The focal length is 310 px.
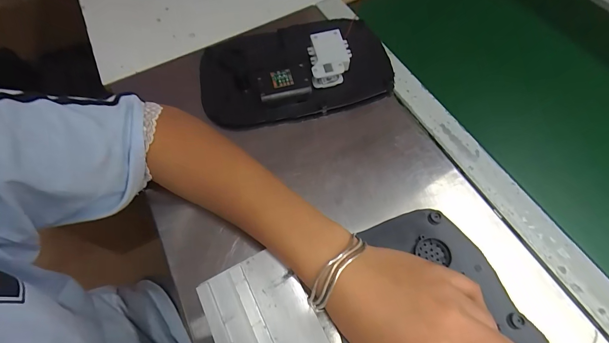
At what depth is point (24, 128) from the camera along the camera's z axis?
0.21 meters

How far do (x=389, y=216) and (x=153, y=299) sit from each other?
0.32 metres

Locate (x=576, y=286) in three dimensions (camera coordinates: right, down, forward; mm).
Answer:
(232, 98, 265)

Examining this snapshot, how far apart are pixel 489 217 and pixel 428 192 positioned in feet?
0.20

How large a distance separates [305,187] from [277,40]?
0.21m

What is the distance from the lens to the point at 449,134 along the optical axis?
13.37 inches

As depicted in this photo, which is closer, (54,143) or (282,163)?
(54,143)

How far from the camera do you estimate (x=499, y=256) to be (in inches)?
10.83

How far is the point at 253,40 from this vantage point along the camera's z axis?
0.40 metres

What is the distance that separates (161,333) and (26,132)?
282 mm

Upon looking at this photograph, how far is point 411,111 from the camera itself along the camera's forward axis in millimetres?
359

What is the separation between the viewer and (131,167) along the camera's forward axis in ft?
0.89

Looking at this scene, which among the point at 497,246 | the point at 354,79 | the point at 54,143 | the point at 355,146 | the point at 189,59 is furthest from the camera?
the point at 189,59

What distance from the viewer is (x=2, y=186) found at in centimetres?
19.5

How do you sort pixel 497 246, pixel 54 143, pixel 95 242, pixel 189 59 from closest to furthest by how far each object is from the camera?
pixel 54 143 → pixel 497 246 → pixel 189 59 → pixel 95 242

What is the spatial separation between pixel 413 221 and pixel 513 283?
9.3 cm

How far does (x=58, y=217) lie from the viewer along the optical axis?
255mm

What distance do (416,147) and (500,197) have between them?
0.306ft

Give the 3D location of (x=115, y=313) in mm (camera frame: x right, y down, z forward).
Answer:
(-228, 171, 371)

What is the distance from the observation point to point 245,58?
0.41m

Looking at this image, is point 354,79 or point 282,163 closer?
point 282,163

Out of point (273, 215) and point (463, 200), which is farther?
point (463, 200)

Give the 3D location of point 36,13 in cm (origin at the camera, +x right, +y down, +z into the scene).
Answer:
(-79.6, -47.1, 91.5)
